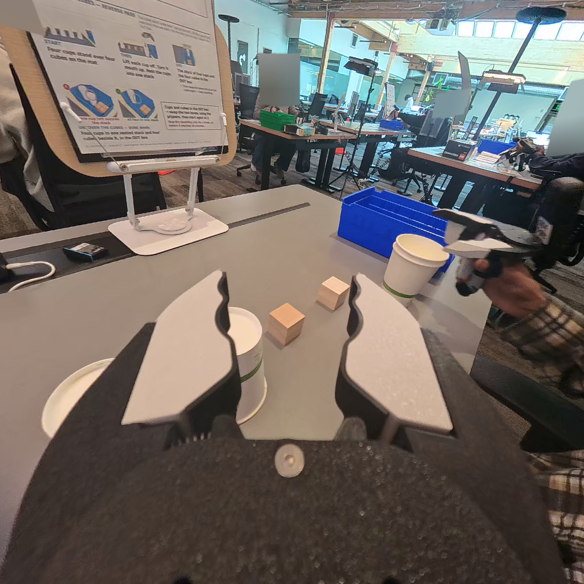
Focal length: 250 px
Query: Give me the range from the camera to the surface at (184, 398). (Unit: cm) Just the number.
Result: 6.4
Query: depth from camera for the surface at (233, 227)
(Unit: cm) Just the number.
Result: 63.5
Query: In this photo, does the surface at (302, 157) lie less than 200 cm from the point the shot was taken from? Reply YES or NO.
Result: NO
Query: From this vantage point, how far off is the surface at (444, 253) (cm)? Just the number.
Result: 41.8
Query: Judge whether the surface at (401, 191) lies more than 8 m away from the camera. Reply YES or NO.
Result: NO
